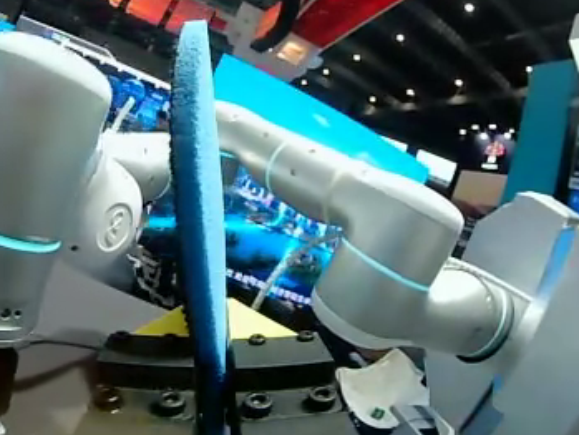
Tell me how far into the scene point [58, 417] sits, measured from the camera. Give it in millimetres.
About 412 millimetres.
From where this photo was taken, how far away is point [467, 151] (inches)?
About 297.5 inches.
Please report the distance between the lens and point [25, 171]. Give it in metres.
About 0.136 metres.
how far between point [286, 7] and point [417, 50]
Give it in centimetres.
About 301.4 centimetres.
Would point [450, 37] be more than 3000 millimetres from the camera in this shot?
Yep.
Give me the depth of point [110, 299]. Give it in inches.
About 34.8 inches.
